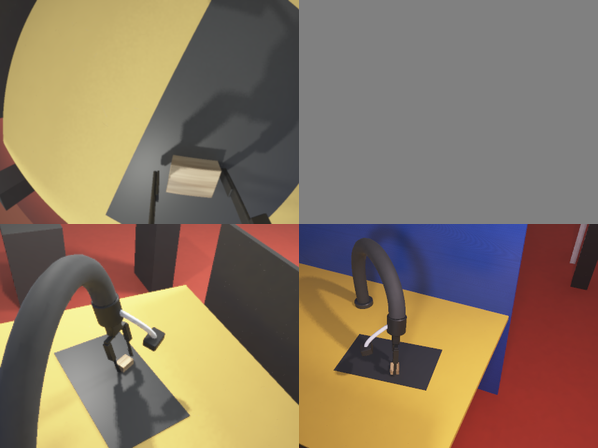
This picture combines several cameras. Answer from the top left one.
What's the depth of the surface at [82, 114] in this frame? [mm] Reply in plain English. It's 159 mm away.
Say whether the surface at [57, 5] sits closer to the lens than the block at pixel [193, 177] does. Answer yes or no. no
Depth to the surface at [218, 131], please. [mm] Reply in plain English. About 121 mm.
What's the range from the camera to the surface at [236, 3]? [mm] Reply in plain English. I'd estimate 96 mm.
